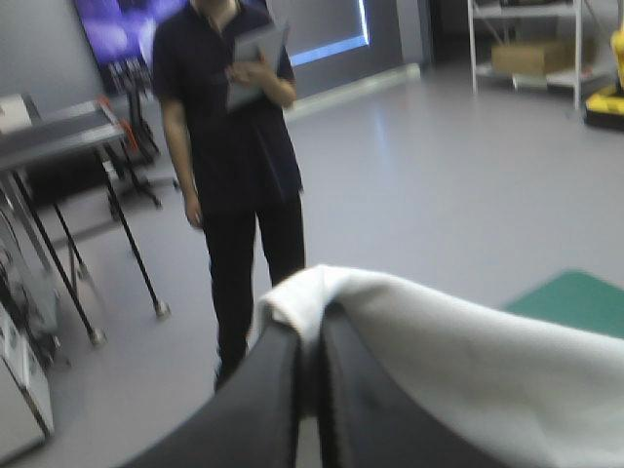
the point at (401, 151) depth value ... 13.5 feet
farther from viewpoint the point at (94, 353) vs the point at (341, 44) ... the point at (341, 44)
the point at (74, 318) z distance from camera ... 9.4 feet
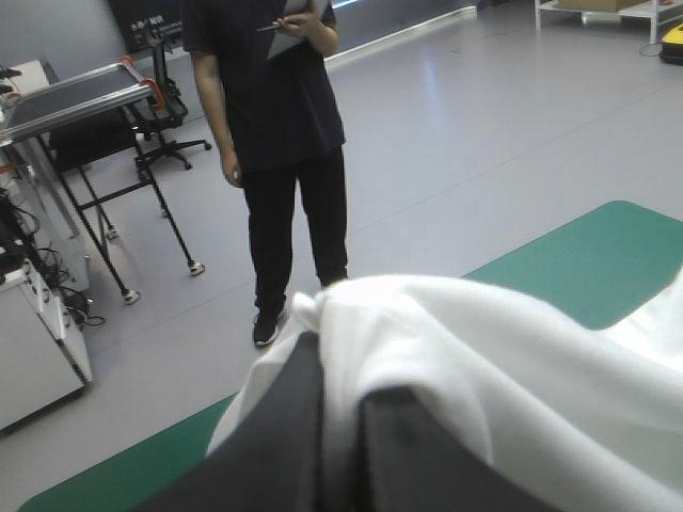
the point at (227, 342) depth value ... 7.4 feet
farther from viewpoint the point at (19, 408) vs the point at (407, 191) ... the point at (407, 191)
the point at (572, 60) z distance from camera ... 13.6 feet
